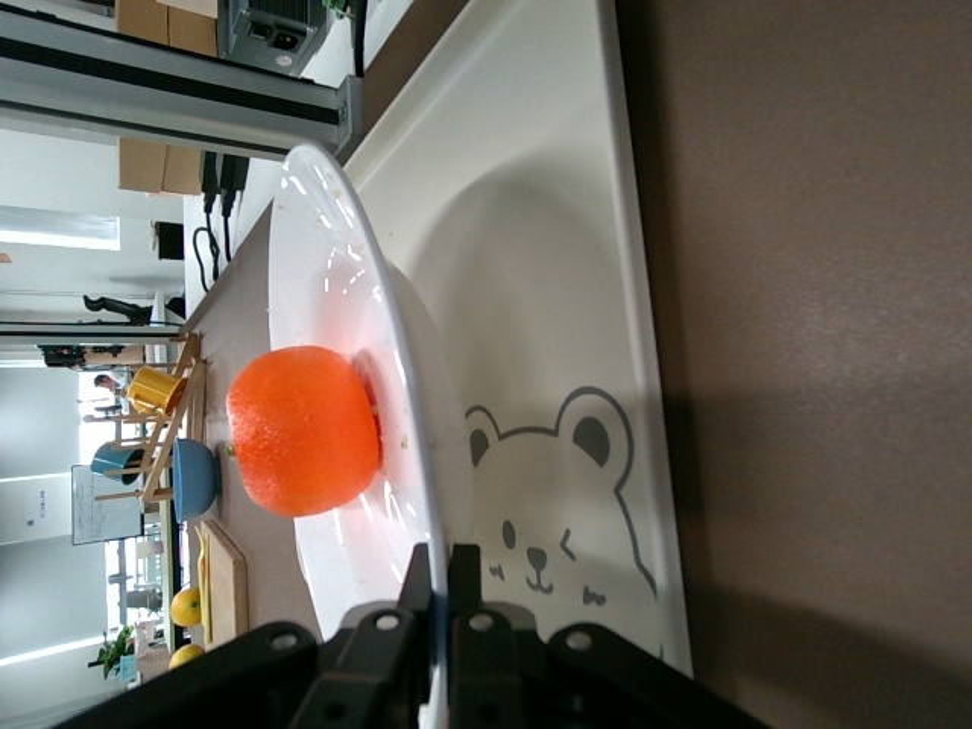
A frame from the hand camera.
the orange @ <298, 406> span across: 6 centimeters
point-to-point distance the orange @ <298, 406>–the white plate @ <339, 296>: 5 centimeters
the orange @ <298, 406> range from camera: 23 centimeters
